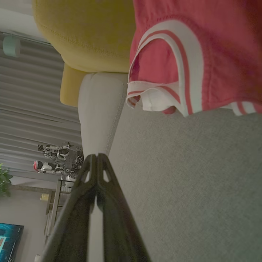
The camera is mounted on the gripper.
[request] For the garment near x=203, y=62 and the surface at x=31, y=99, whose distance to the camera is larger?
[reply] surface at x=31, y=99
[request] Give the depth of the surface at x=194, y=187 relative to the camera. Give it in meters. Digits only.
[reply] 0.19
[request] Please tell me the depth of the surface at x=34, y=89 as seen from the camera. Give it in meters. Digits only.
[reply] 3.41
[request] The garment near x=203, y=62 from the surface at x=31, y=99, distance? Give it in meters. Digits only.
[reply] 3.97
[request] how far away is the surface at x=95, y=109 from the surface at x=194, y=187
Give it in meters. Digits only.
[reply] 0.80
[request] Depth reading at the surface at x=54, y=10? Give it in meters. Digits only.
[reply] 0.47
